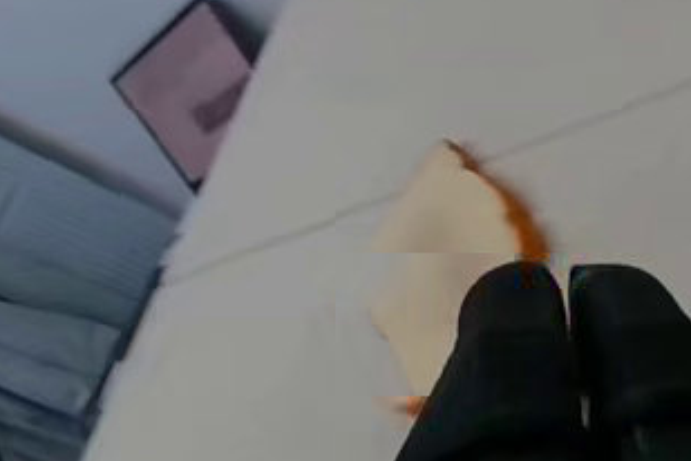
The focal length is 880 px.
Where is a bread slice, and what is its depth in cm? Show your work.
Location: (457, 222)
Edge pixels: (381, 330), (504, 186)
Apparent size = sqrt((504 - 381)**2 + (330 - 186)**2) = 189 px
Actual size ~ 9.3 cm
Distance = focal length * actual size / apparent size = 880 * 9.3 / 189 = 43.3 cm
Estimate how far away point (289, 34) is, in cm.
86.2
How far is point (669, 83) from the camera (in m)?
0.368
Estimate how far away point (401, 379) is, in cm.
39.2
